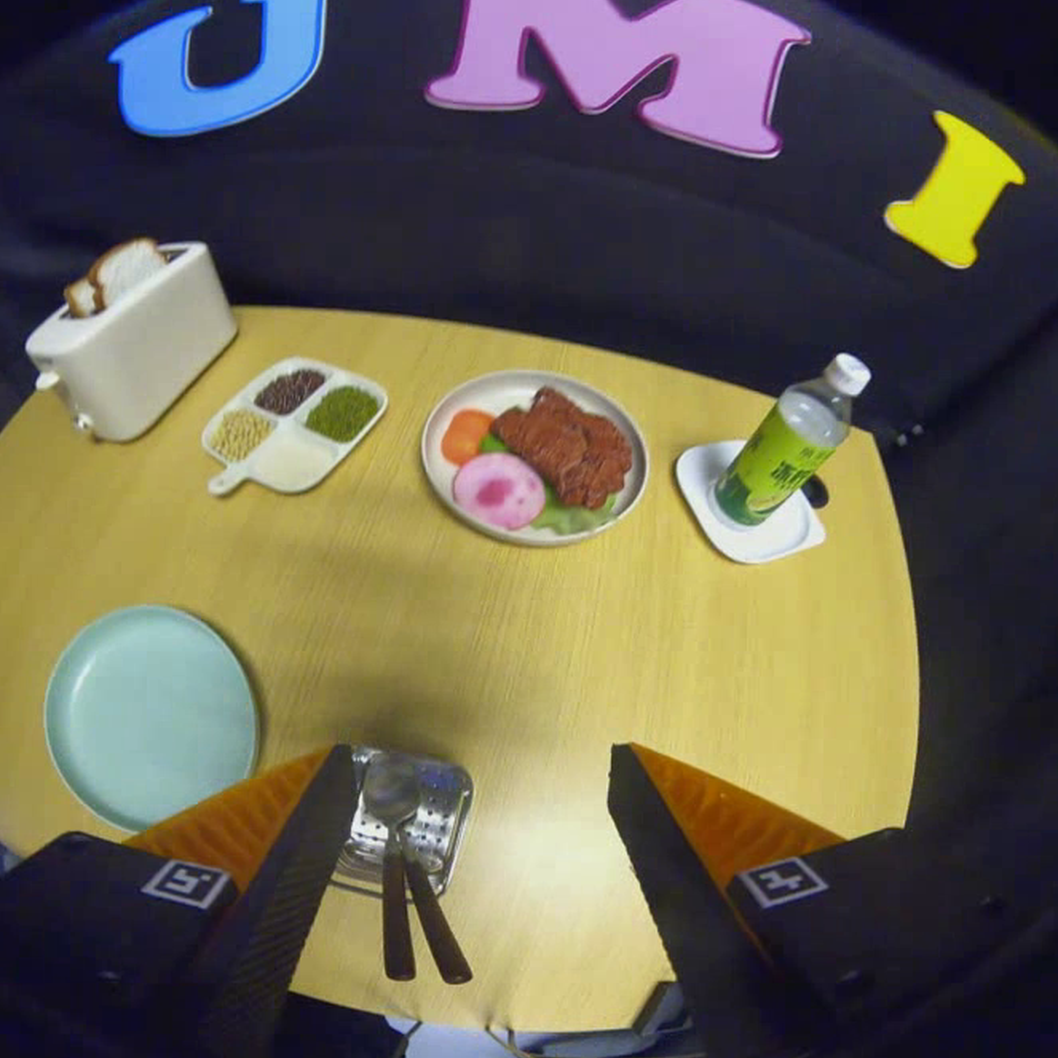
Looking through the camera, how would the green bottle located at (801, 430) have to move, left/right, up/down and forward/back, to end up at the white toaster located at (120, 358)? Left 567 mm / up 123 mm / forward 78 mm
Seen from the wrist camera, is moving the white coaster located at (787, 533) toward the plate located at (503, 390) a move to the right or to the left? Left
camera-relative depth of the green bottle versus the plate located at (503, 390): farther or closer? Closer
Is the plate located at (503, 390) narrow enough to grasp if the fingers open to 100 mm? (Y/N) N
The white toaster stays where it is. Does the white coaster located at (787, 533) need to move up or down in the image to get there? Up
